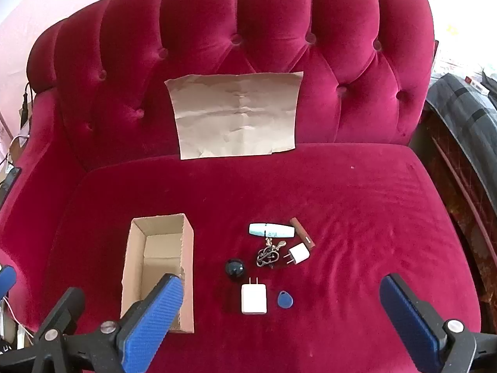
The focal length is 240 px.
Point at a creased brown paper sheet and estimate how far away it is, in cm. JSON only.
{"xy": [237, 115], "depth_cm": 56.1}
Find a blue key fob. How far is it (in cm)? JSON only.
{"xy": [285, 300], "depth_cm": 40.9}
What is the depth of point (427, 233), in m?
0.494
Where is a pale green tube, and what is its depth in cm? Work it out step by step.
Position in the image: (271, 229)
Endpoints: (248, 230), (294, 231)
Span in the image = sqrt((294 - 248)^2 + (231 - 230)^2) = 46 px
Real span ≈ 9.1 cm
Depth = focal length * real span / span in the image = 240 * 9.1 / 46 = 47.5 cm
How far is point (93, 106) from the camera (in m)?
0.473
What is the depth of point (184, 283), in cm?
37.2
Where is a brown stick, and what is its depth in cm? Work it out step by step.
Position in the image: (303, 234)
Endpoints: (291, 218), (312, 248)
Span in the image = sqrt((312 - 291)^2 + (248 - 218)^2) = 37 px
Real span ≈ 7.3 cm
Depth = focal length * real span / span in the image = 240 * 7.3 / 37 = 47.4 cm
